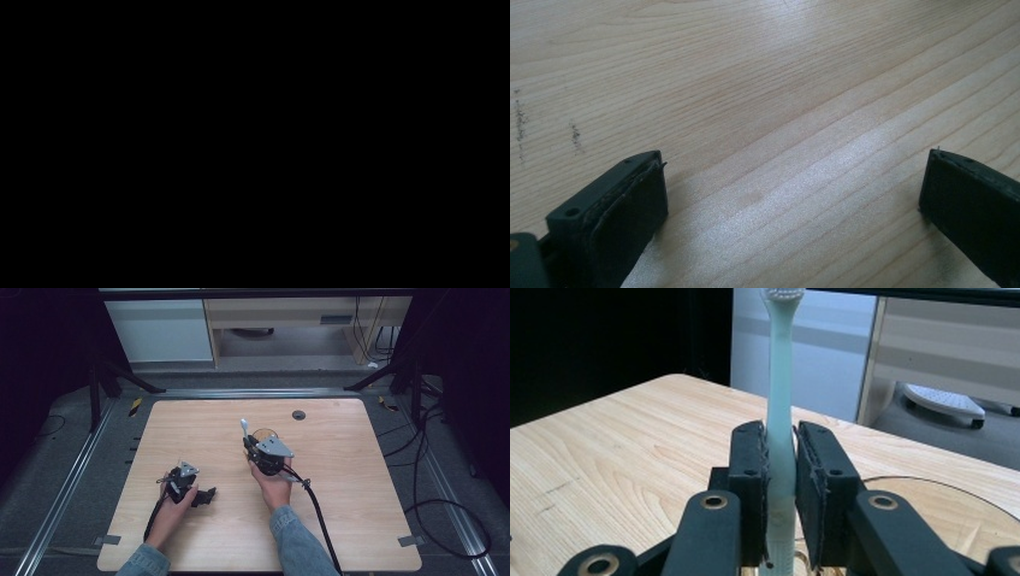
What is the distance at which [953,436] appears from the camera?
1681mm

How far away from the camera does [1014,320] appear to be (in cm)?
113.5

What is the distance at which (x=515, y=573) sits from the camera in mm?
208

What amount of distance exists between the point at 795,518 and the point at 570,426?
1.215ft

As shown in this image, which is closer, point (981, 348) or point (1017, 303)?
point (1017, 303)

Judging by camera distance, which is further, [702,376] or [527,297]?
[702,376]

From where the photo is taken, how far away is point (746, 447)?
8.9 centimetres

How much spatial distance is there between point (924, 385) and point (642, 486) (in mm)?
1330

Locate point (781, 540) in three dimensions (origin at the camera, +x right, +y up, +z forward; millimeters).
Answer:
(5, -33, 102)

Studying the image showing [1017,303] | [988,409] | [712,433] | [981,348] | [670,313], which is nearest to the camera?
[712,433]

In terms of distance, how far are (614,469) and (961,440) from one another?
1720 millimetres

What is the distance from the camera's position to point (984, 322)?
1.180 metres

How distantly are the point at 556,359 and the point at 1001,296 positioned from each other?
1.426 metres

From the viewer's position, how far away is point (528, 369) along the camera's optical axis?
1.149m

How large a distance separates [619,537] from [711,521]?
0.677 ft

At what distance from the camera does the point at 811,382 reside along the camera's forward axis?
1.581m

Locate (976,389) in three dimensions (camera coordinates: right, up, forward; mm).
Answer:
(789, 158, 1270)

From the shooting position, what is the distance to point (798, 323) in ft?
4.938

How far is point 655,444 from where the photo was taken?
1.157 ft

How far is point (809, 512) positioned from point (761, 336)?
1.620 metres

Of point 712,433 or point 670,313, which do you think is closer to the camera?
point 712,433

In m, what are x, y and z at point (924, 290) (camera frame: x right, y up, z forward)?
(0.446, 0.398, 0.943)

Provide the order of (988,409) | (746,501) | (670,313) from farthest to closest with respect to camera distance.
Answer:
(988,409), (670,313), (746,501)
